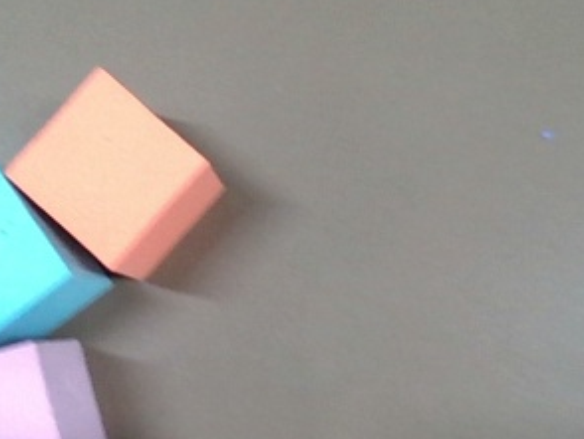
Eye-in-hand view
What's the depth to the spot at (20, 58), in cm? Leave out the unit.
39.0
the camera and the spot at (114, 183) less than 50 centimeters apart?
Yes.
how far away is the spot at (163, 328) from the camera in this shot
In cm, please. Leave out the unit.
36.7
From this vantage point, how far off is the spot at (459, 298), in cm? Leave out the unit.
36.4
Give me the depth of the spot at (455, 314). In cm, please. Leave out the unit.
36.3
